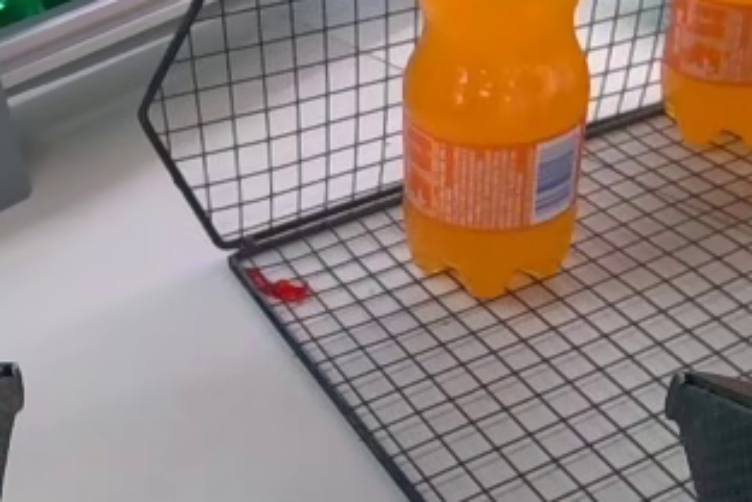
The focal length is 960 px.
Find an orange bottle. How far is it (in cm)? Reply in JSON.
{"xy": [497, 47], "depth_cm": 29.1}
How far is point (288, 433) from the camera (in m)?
0.308
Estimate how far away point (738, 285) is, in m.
0.342
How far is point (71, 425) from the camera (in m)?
0.320
